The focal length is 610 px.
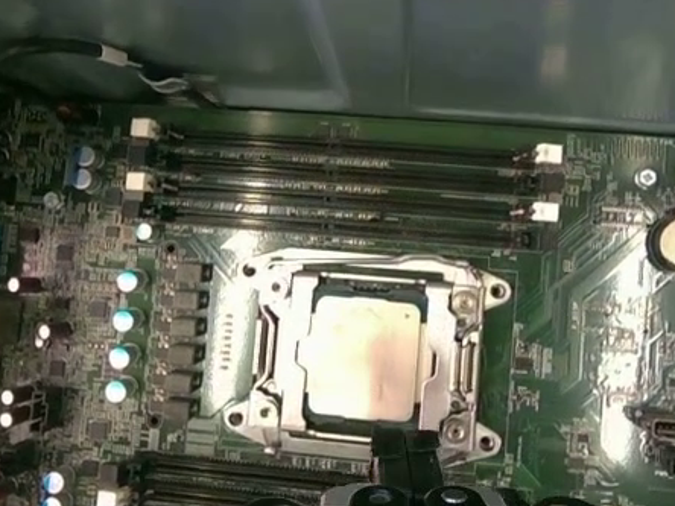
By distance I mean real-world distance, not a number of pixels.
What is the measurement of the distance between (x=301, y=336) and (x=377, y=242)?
4.5 cm

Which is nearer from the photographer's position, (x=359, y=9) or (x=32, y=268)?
(x=359, y=9)

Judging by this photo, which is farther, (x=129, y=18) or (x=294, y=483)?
(x=294, y=483)

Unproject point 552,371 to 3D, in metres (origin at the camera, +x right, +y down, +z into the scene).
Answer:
(0.079, 0.044, 0.221)

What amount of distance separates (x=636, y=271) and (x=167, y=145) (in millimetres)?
182

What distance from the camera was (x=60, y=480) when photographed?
0.759 feet

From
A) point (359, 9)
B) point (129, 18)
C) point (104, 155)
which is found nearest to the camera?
point (359, 9)

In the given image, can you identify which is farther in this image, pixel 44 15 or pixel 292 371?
pixel 292 371

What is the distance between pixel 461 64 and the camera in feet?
0.565

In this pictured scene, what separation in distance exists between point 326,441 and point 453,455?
4.7cm

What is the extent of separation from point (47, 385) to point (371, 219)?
0.142 m

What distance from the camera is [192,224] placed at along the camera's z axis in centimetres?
23.7

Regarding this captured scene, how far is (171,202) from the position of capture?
235 mm

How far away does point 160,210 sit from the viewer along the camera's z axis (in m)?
0.228

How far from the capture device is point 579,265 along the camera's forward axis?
0.221m

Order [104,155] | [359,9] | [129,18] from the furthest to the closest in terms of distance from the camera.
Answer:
[104,155] > [129,18] > [359,9]

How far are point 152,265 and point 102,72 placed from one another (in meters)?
0.074

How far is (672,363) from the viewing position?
216mm

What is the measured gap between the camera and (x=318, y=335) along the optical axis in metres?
0.223

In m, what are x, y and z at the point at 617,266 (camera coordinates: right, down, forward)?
(0.104, 0.005, 0.219)

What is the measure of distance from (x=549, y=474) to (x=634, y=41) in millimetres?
154

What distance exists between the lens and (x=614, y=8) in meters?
0.127

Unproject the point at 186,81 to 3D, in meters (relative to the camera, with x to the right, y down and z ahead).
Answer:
(-0.055, -0.063, 0.220)
